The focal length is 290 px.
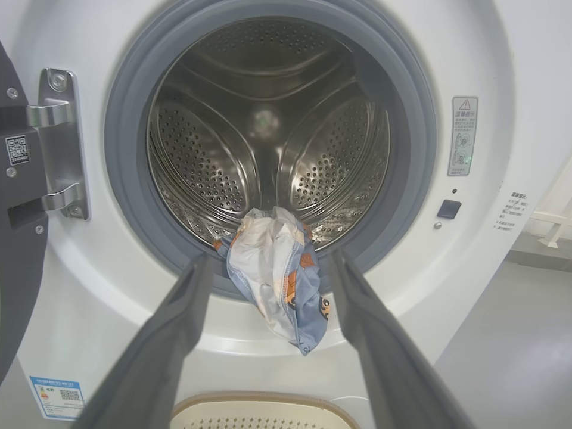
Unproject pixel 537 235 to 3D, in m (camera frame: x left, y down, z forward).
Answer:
(-1.153, 0.095, 1.319)

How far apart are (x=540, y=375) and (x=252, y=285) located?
83.0cm

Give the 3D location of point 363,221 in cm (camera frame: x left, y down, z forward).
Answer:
(-9.7, 1.0, 36.5)

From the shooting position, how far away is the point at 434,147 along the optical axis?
287 millimetres

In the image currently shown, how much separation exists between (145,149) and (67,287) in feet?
0.544

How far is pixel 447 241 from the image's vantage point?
1.117ft

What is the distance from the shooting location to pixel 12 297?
0.701 ft

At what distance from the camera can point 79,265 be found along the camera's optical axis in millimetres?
292

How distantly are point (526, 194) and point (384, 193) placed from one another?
143mm

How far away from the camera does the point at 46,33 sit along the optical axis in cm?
20.3

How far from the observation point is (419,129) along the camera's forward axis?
275 millimetres

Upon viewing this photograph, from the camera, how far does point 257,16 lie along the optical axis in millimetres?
216

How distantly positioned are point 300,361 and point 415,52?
0.374 meters

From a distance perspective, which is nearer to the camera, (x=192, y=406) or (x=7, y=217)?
(x=7, y=217)

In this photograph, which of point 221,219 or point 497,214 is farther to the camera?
point 221,219

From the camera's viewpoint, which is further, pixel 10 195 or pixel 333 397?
pixel 333 397

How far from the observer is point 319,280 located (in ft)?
1.083
